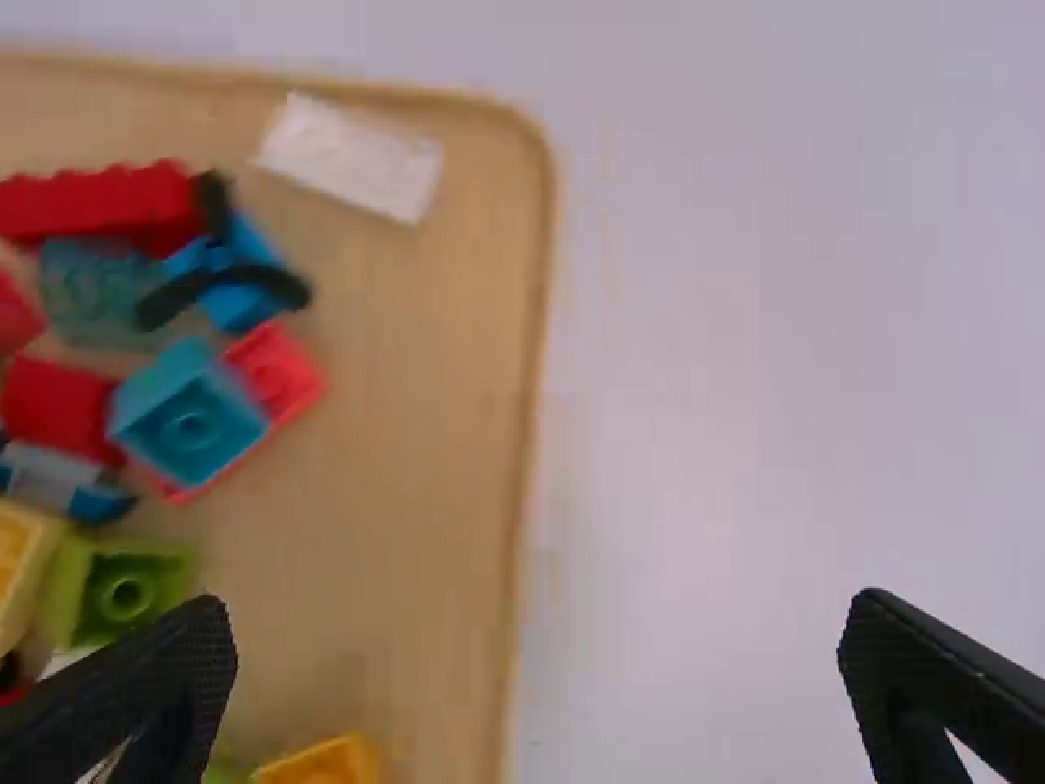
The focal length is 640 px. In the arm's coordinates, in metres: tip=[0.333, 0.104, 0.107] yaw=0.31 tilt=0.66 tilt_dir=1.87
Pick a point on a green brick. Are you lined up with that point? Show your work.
Green brick: pixel (110, 587)
Where the gripper would land if lowered straight down: (535, 570)
Gap right in the picture ≈ -0.137 m
Gap up in the picture ≈ -0.004 m
Picture right, in the arm's axes = (cos(yaw), sin(yaw)) = (cos(0.31), sin(0.31)) = (0.952, 0.305)
Picture up, in the arm's axes = (-sin(yaw), cos(yaw)) = (-0.305, 0.952)
Move = gap right × picture right + gap up × picture up = -0.137 × (0.952, 0.305) + (-0.004) × (-0.305, 0.952) = (-0.129, -0.046) m
Goal = tip + move = (0.333, 0.104) + (-0.129, -0.046) = (0.204, 0.058) m
Length of the move = √((-0.129)² + (-0.046)²) = 0.137 m
Lined up (within 0.02 m)? 0.137 ≥ 0.02, so no
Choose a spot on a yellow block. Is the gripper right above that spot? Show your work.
Yellow block: pixel (343, 760)
Where the gripper would land if lowered straight down: (535, 570)
Gap right in the picture ≈ -0.061 m
Gap up in the picture ≈ -0.057 m
Picture right, in the arm's axes = (cos(yaw), sin(yaw)) = (cos(0.31), sin(0.31)) = (0.952, 0.305)
Picture up, in the arm's axes = (-sin(yaw), cos(yaw)) = (-0.305, 0.952)
Move = gap right × picture right + gap up × picture up = -0.061 × (0.952, 0.305) + (-0.057) × (-0.305, 0.952) = (-0.041, -0.073) m
Goal = tip + move = (0.333, 0.104) + (-0.041, -0.073) = (0.292, 0.031) m
Length of the move = √((-0.041)² + (-0.073)²) = 0.084 m
Lined up (within 0.02 m)? 0.084 ≥ 0.02, so no
